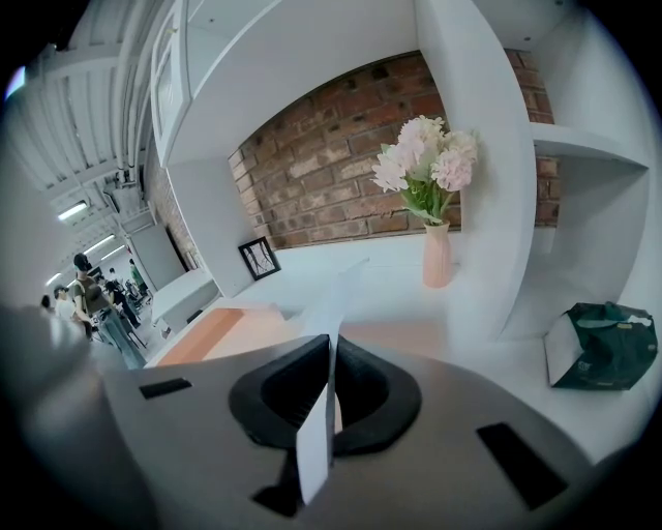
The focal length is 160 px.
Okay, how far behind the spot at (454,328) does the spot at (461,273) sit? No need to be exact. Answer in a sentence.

The distance from the camera to the spot at (461,273) minus the distance to the spot at (454,328) comes out to 10 cm.

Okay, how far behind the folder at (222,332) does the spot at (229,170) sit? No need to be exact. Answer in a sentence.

The distance from the camera to the spot at (229,170) minus the distance to the folder at (222,332) comes out to 17 cm.

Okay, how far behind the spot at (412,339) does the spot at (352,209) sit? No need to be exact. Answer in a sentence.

The distance from the camera to the spot at (352,209) minus the distance to the spot at (412,339) comes out to 26 cm.

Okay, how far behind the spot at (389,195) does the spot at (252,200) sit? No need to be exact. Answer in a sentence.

The distance from the camera to the spot at (252,200) minus the distance to the spot at (389,195) comes out to 23 cm.

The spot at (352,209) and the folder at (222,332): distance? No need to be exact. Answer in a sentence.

The Euclidean distance from the spot at (352,209) to the folder at (222,332) measures 50 cm.

